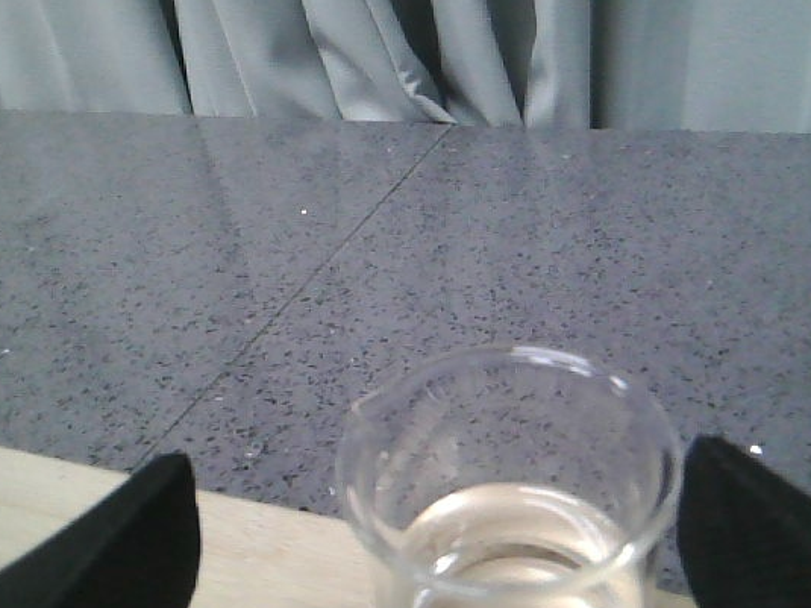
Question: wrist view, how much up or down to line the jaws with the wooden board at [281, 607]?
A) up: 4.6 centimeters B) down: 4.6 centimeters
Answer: B

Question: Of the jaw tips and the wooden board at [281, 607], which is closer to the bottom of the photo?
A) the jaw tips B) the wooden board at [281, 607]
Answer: B

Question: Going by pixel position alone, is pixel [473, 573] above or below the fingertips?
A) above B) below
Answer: B

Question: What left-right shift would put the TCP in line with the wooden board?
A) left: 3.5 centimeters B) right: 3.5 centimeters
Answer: A

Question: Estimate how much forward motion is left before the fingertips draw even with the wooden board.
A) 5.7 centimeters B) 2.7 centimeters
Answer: B

